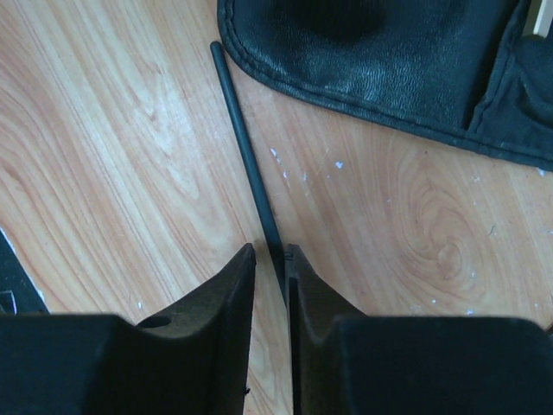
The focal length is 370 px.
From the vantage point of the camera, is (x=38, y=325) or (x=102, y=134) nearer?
(x=38, y=325)

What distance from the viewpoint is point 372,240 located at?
151mm

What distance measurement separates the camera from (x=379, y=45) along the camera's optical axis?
0.135 m

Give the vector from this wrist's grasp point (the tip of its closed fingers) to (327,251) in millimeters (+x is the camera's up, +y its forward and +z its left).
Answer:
(1, 4, -23)

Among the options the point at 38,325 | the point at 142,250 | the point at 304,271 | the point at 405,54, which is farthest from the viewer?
the point at 142,250

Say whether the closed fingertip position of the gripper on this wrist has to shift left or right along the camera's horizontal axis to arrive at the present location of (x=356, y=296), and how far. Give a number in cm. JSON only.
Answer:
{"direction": "right", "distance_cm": 3.5}

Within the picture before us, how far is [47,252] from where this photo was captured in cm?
15.8

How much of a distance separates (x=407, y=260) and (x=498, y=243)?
3.8cm

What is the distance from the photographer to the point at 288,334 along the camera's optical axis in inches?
6.31

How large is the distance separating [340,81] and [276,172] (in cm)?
4.2

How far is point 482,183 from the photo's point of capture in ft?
0.476

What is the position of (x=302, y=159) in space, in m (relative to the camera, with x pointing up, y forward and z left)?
(0.019, 0.147, -0.011)

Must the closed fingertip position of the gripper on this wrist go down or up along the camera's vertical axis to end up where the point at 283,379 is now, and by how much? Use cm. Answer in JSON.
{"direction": "down", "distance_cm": 5.7}

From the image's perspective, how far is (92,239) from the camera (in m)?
0.156

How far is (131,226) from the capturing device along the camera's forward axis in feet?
0.508

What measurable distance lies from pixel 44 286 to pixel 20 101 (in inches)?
3.02

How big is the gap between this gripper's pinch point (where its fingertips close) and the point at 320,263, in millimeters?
21

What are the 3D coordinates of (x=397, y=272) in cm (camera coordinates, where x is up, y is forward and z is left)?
(-2.7, 15.3, -5.1)

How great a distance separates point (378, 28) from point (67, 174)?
13.3 cm

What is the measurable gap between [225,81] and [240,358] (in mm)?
98

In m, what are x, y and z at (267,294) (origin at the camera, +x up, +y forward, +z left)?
(-0.037, 0.157, 0.004)

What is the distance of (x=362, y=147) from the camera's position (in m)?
0.145

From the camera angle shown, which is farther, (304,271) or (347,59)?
(347,59)

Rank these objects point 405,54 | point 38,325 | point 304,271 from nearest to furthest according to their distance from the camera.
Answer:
point 38,325, point 304,271, point 405,54

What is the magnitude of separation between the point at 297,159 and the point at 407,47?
0.190ft

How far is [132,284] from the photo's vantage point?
159mm
